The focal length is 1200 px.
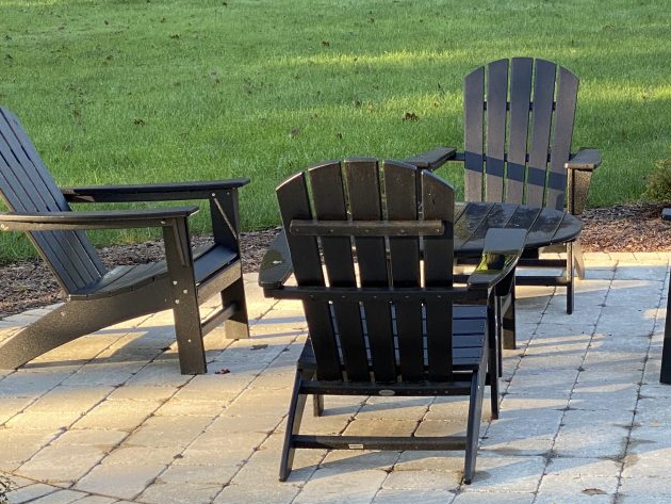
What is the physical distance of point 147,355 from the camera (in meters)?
5.86

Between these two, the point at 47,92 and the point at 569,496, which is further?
the point at 47,92

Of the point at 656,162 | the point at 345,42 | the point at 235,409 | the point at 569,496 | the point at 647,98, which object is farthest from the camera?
the point at 345,42

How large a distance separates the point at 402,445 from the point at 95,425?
140 centimetres

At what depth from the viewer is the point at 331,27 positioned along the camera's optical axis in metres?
17.2

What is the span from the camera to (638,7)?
1777 centimetres

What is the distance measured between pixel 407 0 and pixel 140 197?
14.4 meters

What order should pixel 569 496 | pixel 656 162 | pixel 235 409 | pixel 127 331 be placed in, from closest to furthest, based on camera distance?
1. pixel 569 496
2. pixel 235 409
3. pixel 127 331
4. pixel 656 162

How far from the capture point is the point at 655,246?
23.5ft

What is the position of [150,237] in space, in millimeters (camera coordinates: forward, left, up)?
(8211, 1243, 100)

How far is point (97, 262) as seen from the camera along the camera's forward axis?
5.99 metres

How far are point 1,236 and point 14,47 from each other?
906 cm

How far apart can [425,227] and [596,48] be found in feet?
35.5

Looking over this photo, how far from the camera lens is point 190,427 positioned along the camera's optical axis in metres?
4.92

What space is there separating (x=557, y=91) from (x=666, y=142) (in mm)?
3620

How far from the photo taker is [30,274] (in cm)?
742

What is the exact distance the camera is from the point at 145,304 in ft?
18.1

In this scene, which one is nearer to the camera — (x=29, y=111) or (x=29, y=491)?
(x=29, y=491)

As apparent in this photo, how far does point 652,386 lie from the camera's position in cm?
502

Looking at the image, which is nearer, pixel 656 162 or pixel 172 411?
pixel 172 411

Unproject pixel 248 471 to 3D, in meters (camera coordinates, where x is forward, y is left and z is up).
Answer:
(4.47, 0.32, -0.81)

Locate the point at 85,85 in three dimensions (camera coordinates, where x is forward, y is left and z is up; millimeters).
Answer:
(13636, 2779, 1852)

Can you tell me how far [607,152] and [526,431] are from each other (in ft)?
17.4
